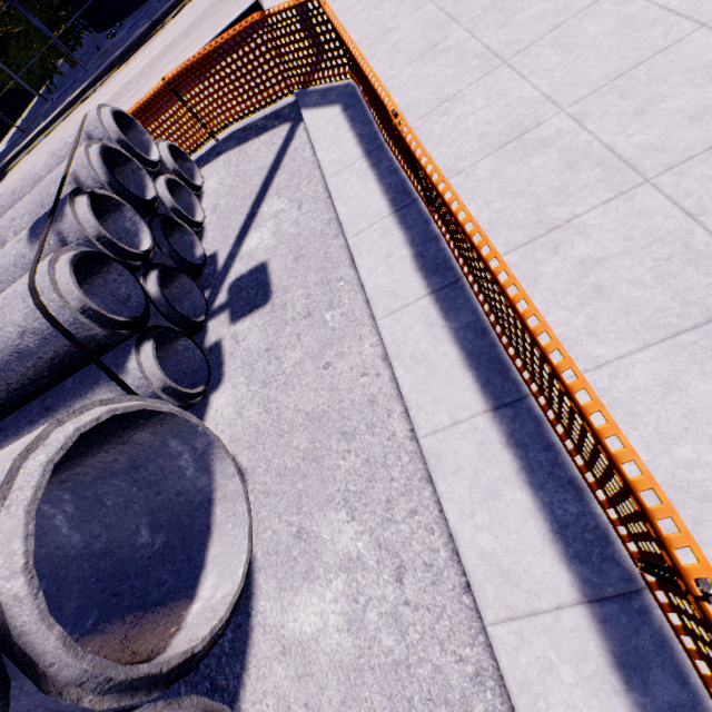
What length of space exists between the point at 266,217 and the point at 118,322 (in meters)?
2.73

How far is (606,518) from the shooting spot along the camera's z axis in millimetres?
2180

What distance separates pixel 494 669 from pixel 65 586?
4.76 metres

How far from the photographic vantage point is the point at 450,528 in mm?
2672

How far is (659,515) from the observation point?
127 centimetres

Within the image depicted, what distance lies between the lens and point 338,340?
386 centimetres

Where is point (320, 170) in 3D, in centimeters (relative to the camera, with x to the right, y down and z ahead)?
(-52, -275, 528)

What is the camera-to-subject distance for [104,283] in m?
4.15

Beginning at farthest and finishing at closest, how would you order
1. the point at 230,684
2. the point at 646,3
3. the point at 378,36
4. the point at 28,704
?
the point at 378,36 > the point at 646,3 > the point at 230,684 > the point at 28,704

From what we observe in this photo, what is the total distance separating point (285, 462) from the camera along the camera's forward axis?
356cm

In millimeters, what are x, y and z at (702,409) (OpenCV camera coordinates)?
(2122, 330, 2180)

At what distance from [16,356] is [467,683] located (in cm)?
486

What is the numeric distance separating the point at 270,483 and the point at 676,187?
4.28 metres

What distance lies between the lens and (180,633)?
277 cm

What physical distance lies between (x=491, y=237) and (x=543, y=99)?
175 cm

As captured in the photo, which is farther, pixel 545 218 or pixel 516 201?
pixel 516 201

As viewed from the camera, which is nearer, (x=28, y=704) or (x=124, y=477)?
(x=28, y=704)

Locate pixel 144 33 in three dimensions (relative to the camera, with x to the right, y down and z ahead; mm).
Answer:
(-8888, -13507, 14930)

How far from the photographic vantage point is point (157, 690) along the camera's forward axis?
2.25 m

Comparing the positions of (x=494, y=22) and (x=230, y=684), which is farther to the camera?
(x=494, y=22)

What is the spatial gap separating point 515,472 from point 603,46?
4.37 m

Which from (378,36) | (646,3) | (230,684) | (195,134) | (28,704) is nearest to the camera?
(28,704)

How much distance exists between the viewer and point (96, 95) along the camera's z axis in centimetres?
1533
